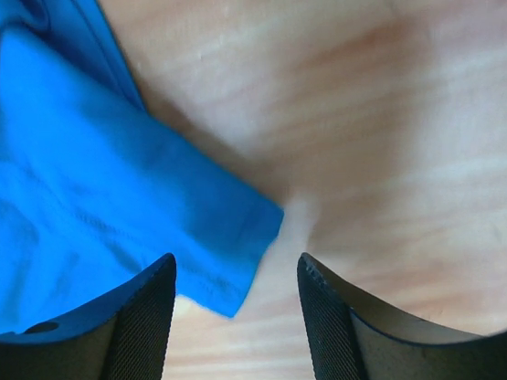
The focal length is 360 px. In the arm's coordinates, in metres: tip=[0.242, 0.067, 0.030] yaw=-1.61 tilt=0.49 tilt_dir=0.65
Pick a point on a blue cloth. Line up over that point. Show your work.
Blue cloth: pixel (76, 188)
Where the gripper would land: (243, 252)
Gap right in the image ≈ -0.077 m
Gap up in the image ≈ 0.024 m
Image right, in the arm's axes = (cos(yaw), sin(yaw)) = (cos(-1.61), sin(-1.61)) = (-0.039, -0.999)
Image up, in the arm's axes = (-sin(yaw), cos(yaw)) = (0.999, -0.039)
Move = gap right * image right + gap up * image up = -0.077 * (-0.039, -0.999) + 0.024 * (0.999, -0.039) = (0.027, 0.076) m
Target = tip + move = (0.242, 0.067) + (0.027, 0.076) = (0.269, 0.143) m
Distance to move = sqrt(0.027^2 + 0.076^2) = 0.081 m
Lined up to begin with (within 0.02 m)? 0.081 >= 0.02, so no
